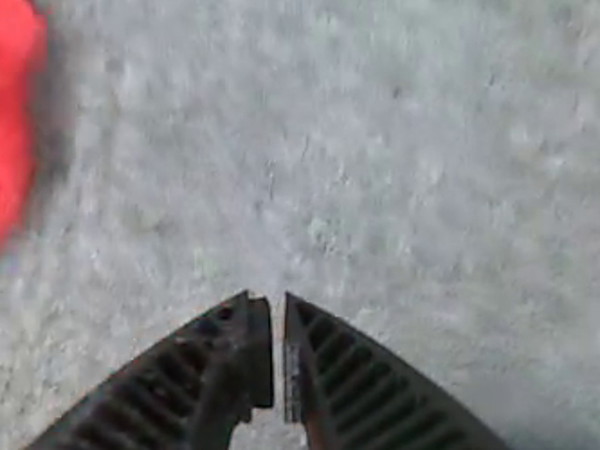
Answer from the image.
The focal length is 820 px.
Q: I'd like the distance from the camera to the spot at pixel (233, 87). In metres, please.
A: About 0.217 metres
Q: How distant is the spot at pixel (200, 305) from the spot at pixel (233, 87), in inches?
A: About 2.5 inches
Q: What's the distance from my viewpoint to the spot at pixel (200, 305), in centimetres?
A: About 23.6 centimetres
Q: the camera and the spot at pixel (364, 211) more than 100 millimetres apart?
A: Yes
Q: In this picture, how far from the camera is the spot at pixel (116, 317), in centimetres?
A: About 23.5 centimetres
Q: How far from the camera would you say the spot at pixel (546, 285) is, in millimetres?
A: About 245 millimetres
